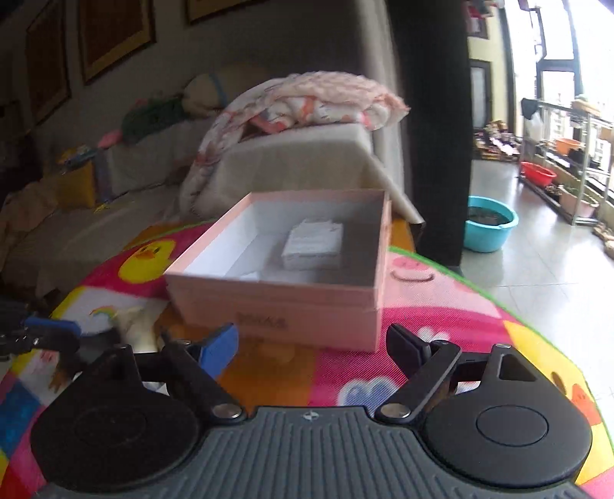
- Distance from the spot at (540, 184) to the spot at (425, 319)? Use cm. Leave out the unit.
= 243.9
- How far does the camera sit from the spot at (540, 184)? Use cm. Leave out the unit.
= 174.7
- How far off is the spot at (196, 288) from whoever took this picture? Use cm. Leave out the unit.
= 24.2
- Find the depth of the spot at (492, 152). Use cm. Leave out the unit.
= 248.1
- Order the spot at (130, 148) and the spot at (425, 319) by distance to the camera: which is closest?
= spot at (425, 319)
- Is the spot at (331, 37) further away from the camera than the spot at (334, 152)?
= Yep.
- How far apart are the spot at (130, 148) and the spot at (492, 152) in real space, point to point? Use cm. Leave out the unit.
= 320.2
